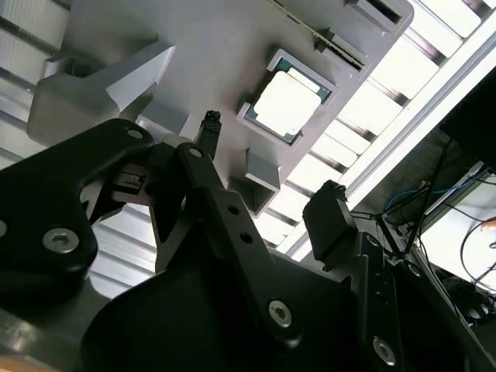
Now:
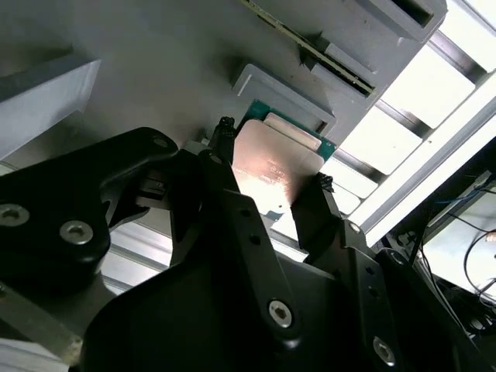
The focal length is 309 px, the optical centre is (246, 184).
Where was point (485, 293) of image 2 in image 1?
[481, 282]
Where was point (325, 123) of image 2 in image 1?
[330, 92]
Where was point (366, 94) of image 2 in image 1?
[359, 69]
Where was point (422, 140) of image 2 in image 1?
[402, 108]
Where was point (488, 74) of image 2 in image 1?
[447, 58]
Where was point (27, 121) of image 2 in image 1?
[142, 82]
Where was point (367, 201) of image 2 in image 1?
[362, 157]
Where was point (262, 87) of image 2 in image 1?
[288, 65]
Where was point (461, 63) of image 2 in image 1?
[429, 51]
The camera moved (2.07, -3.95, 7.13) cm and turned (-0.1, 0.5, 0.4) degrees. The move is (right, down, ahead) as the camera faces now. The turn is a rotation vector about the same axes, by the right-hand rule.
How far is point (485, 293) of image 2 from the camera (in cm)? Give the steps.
Same point in image 1: (481, 282)
Lens distortion: small
Corrected for the turn = (481, 282) rotated by (0.1, -0.5, -0.4) degrees = (477, 279)
Parallax in y = 279 - 293 = -14 px
Pixels from centre = 279 - 184 = 95 px
Depth = (focal length * move down - pixels from centre * move ahead) / parallax = (309 * (-3.95) - 95 * 7.13) / (-14) = (-1220.55 - 677.35) / (-14) = -1897.9 / (-14) = 135.6 cm
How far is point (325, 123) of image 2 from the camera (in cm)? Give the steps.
Same point in image 1: (330, 92)
Lens distortion: small
Corrected for the turn = (330, 92) rotated by (0.1, -0.5, -0.4) degrees = (327, 91)
Parallax in y = 91 - 123 = -32 px
Pixels from centre = 91 - 184 = -93 px
Depth = (focal length * move down - pixels from centre * move ahead) / parallax = (309 * (-3.95) - (-93) * 7.13) / (-32) = (-1220.55 - (-663.09)) / (-32) = -557.46 / (-32) = 17.4 cm
